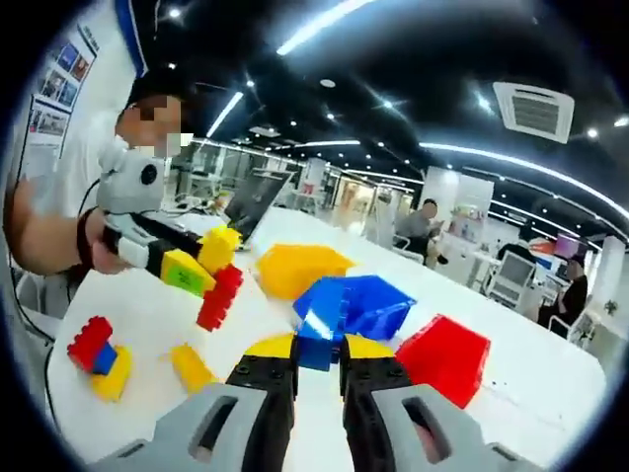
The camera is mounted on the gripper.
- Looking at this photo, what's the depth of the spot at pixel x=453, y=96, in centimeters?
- 179.2 cm
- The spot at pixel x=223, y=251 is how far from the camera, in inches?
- 6.0 in
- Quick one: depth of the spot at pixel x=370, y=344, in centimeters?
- 9.2 cm
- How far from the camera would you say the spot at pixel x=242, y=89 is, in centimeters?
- 308.5 cm
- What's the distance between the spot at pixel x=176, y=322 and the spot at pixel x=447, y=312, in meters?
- 0.607 m
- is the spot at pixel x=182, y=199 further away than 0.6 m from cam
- yes
